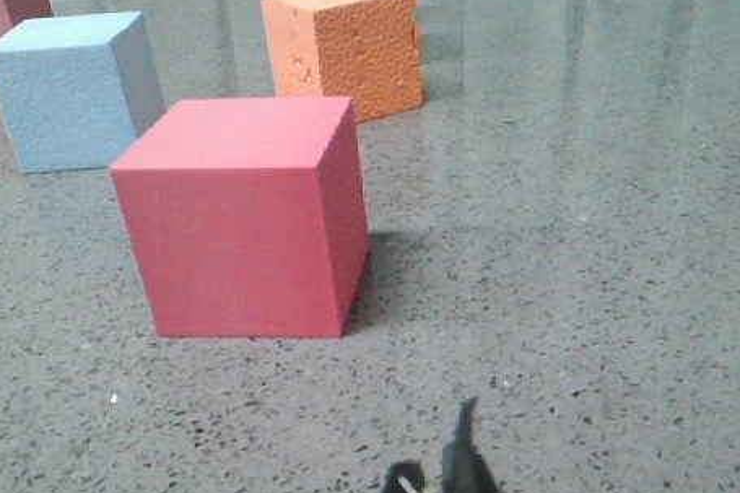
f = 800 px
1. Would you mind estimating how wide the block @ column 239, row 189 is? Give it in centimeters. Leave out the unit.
8.2
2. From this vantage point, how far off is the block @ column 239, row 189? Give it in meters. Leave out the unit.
0.233
